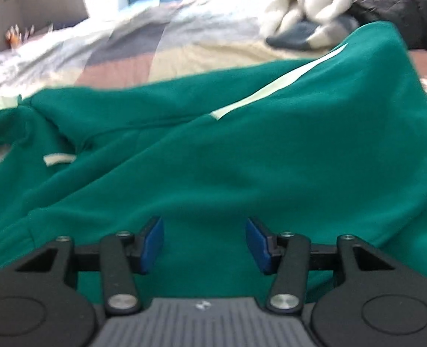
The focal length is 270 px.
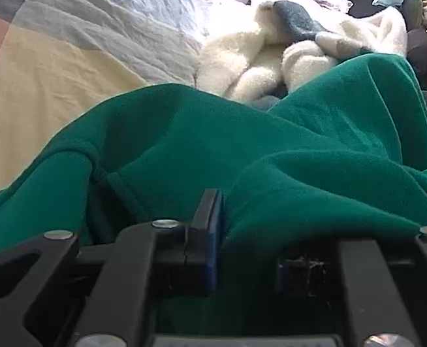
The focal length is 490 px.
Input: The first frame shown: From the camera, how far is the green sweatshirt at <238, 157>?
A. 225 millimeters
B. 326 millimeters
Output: A. 225 millimeters
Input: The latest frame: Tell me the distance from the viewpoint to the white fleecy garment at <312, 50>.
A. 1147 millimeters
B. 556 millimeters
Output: B. 556 millimeters
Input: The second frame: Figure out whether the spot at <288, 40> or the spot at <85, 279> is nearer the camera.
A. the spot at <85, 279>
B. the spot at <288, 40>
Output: A. the spot at <85, 279>
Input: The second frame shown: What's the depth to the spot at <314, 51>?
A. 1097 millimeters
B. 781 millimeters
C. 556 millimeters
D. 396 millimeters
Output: C. 556 millimeters
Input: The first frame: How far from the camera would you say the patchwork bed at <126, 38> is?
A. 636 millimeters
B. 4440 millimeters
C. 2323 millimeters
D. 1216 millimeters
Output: A. 636 millimeters
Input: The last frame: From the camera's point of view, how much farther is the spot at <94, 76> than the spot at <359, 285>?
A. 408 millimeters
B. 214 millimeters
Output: A. 408 millimeters
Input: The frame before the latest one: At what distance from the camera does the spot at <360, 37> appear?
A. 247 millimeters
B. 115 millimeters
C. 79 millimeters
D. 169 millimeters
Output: A. 247 millimeters
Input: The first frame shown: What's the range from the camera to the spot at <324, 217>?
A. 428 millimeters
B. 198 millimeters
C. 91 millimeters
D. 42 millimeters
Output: B. 198 millimeters
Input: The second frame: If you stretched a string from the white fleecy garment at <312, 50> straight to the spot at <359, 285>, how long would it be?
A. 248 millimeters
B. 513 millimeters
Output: B. 513 millimeters
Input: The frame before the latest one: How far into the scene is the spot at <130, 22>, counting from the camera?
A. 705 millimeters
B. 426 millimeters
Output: A. 705 millimeters
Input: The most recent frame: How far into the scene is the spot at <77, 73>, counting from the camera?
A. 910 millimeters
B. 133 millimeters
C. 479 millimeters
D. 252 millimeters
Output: C. 479 millimeters
